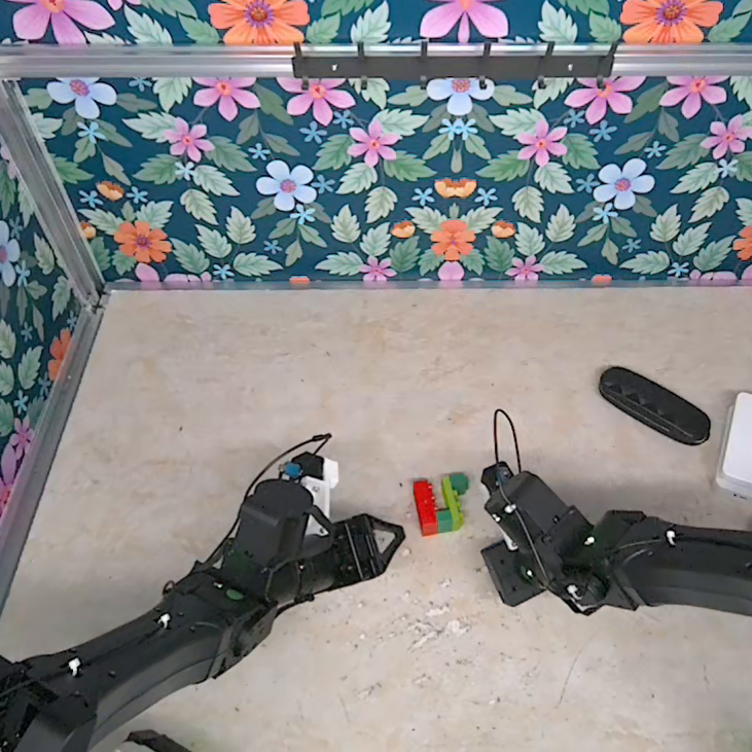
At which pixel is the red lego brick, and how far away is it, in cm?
(425, 502), 95.5 cm
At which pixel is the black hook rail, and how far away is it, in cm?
(362, 67), 93.7 cm
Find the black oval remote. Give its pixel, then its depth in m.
(636, 397), 1.045 m
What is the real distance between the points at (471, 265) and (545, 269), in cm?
12.2
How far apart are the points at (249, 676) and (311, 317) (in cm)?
54.0
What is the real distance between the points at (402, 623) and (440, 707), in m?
0.100
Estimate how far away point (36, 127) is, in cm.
103.7
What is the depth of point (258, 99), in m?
1.008
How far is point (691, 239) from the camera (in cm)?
119.8
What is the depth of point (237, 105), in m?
1.012
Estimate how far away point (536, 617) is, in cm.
88.7
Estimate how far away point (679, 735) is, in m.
0.809
